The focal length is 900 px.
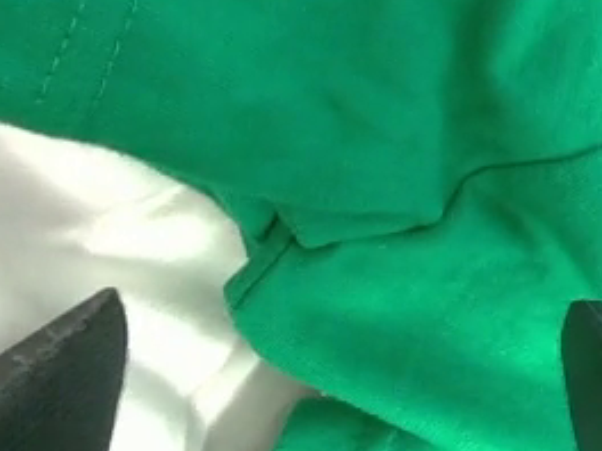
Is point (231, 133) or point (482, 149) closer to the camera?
point (231, 133)

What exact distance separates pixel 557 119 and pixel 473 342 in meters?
0.04

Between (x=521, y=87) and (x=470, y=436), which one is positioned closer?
(x=521, y=87)

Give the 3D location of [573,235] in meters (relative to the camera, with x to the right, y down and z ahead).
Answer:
(0.048, 0.002, 0.155)

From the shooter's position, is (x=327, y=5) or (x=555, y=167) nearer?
(x=327, y=5)

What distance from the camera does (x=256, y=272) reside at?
14.8 centimetres

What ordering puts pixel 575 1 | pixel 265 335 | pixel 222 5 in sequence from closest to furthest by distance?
pixel 222 5
pixel 575 1
pixel 265 335

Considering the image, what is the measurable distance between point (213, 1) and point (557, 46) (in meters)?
0.06

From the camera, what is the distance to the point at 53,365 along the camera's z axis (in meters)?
0.12

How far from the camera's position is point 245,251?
169 mm

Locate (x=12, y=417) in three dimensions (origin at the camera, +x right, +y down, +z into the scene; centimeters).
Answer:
(-3.2, 2.1, 10.3)

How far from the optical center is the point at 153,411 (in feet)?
0.56

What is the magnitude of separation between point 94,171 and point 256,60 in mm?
46

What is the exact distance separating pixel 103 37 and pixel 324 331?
68 mm

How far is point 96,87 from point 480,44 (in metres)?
0.06

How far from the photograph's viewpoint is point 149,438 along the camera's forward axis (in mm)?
168

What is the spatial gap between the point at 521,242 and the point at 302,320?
0.134ft

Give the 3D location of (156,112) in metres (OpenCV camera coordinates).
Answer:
(-0.018, -0.014, 0.113)

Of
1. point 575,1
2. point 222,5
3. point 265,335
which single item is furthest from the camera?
point 265,335

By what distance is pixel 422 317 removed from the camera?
15.6 centimetres

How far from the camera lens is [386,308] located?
0.15m

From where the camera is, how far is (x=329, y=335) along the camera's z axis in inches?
6.08

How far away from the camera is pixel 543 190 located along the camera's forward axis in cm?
14.9
